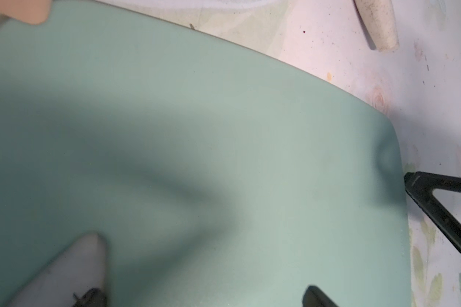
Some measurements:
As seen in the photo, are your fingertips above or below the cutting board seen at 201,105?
below

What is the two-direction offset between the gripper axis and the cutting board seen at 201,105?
0.2 cm left, then 4.7 cm up

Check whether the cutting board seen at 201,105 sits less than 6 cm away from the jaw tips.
no

